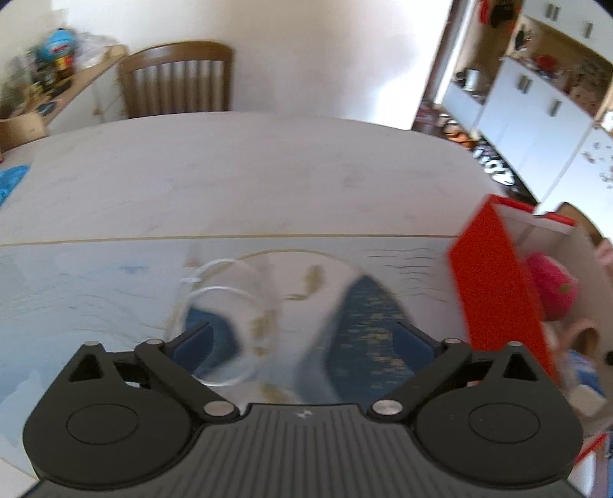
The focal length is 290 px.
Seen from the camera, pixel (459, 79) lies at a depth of 220.9 cm.
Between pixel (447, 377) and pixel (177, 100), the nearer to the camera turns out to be pixel (447, 377).
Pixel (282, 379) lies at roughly 23.3 cm from the camera.
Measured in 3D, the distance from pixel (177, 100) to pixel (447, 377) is 123.7 cm.
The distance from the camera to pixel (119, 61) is 72.1 cm.
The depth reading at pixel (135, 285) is 26.4 cm.
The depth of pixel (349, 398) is 22.8 cm.
